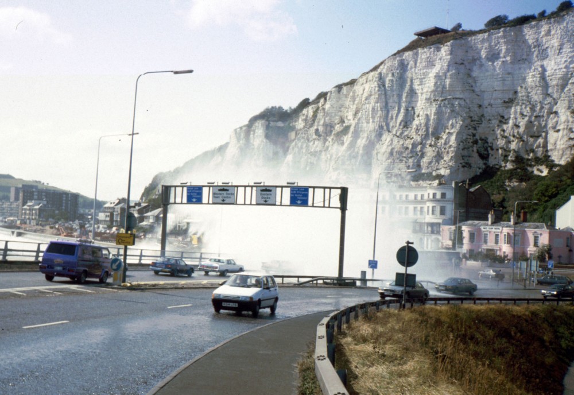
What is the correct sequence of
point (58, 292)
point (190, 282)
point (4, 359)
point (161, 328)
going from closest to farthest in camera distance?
point (4, 359) < point (161, 328) < point (58, 292) < point (190, 282)

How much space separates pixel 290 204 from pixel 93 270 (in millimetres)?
24758

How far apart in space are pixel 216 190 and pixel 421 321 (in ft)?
102

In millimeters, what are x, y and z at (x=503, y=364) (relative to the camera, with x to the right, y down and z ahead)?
(9664, 7483, 26031)

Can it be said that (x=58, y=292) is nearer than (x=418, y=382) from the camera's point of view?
No

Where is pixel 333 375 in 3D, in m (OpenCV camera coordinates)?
(0.53, 2.03, 6.64)

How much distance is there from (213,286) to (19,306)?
590 inches

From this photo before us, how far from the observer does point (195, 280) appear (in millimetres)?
35969

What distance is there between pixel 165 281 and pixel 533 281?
44896mm

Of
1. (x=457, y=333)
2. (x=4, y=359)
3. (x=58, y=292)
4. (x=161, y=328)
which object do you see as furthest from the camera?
(x=457, y=333)

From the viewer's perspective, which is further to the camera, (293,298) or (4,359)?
(293,298)

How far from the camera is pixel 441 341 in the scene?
22328 millimetres

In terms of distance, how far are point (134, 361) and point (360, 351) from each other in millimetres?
4715

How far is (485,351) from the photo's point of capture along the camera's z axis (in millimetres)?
26094

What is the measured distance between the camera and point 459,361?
771 inches

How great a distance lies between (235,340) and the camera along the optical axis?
1285cm

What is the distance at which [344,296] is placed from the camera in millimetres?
33094

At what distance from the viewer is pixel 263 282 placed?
67.3 feet

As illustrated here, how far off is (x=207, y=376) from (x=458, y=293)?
36.1 metres

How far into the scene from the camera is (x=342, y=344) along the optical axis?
508 inches

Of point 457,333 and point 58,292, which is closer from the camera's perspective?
point 58,292

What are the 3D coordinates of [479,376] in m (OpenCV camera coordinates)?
(5.78, 5.39, 17.53)

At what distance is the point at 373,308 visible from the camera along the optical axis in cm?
2292
